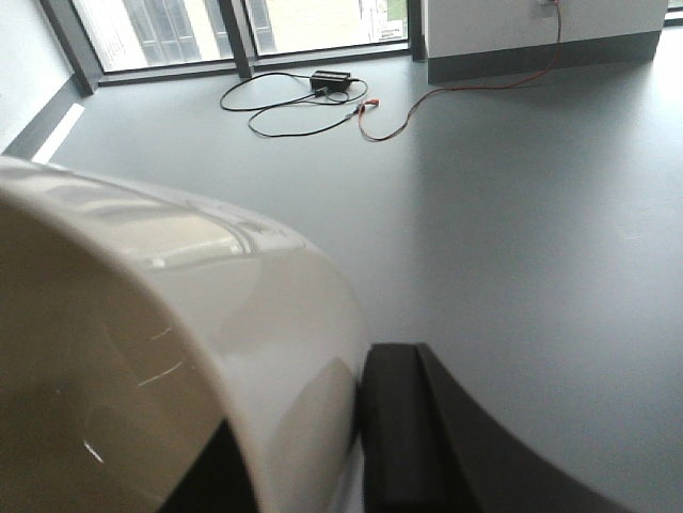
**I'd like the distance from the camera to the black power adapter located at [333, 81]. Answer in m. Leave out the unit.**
2.268

